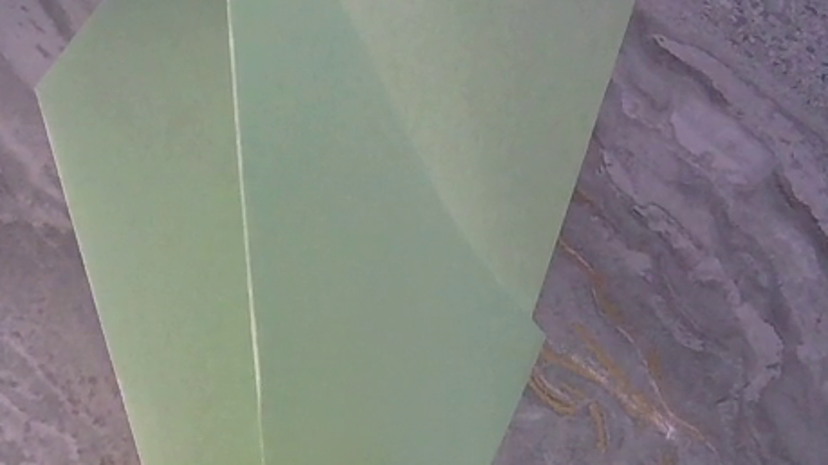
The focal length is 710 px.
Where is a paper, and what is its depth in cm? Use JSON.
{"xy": [320, 116], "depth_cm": 11.4}
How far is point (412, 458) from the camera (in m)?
0.11
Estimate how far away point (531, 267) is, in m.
0.13
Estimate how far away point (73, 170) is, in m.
0.12
